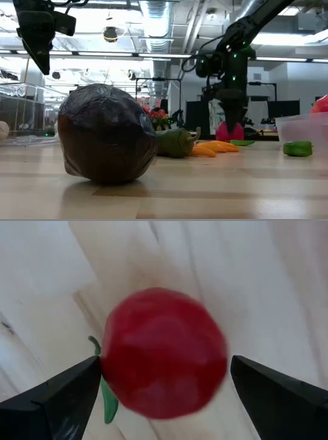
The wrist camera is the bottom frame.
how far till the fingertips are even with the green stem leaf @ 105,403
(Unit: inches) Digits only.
0.9
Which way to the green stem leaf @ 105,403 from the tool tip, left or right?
left
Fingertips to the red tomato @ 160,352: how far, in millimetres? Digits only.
27
